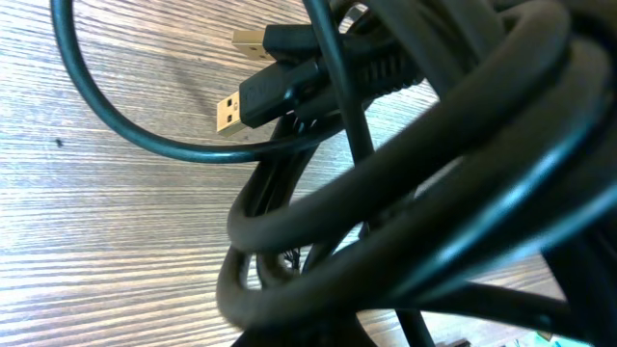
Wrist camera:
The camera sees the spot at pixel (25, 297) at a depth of 18.0 centimetres.
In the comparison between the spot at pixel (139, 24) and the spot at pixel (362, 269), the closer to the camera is the spot at pixel (362, 269).
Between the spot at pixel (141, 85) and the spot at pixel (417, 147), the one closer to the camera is the spot at pixel (417, 147).
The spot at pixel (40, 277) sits 18.0 centimetres from the camera.
